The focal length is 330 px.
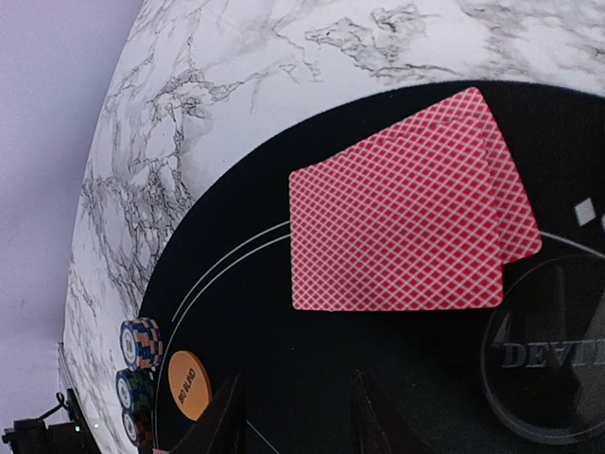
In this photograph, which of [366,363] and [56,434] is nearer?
[366,363]

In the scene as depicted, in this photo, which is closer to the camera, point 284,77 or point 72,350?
point 284,77

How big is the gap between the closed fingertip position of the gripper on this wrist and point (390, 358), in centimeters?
4.0

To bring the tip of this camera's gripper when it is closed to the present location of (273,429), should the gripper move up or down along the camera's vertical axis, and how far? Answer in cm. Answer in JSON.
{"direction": "down", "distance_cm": 5.3}

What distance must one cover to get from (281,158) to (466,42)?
102mm

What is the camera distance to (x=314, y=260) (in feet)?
0.458

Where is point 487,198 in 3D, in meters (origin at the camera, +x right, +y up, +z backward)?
(0.062, 0.008, -0.092)

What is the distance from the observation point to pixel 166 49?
0.284 meters

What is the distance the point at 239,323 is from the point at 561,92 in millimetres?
179

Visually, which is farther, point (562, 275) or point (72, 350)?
point (72, 350)

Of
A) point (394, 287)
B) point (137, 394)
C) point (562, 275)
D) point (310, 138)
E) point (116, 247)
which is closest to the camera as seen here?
point (562, 275)

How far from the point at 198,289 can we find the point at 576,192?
0.644 ft

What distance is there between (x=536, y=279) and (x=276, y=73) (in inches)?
6.41

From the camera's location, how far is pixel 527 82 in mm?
89

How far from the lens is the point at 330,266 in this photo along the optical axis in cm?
13.3

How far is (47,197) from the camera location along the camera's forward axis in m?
0.437

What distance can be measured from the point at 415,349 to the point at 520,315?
4.0 centimetres

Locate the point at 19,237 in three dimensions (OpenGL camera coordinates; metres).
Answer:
(-0.473, -0.023, -0.421)

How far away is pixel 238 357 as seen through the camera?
0.165 meters

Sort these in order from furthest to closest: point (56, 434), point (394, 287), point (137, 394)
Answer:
point (56, 434)
point (137, 394)
point (394, 287)

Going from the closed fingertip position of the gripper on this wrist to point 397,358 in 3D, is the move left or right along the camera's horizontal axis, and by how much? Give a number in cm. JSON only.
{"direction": "right", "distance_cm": 3.7}

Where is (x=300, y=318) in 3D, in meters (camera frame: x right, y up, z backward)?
(0.002, -0.042, -0.142)

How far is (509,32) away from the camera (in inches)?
3.67

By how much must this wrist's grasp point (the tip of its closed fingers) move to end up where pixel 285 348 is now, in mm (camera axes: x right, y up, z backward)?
(-6, -6, -52)

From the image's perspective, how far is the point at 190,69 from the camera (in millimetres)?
241

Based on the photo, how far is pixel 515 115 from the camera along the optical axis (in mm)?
91
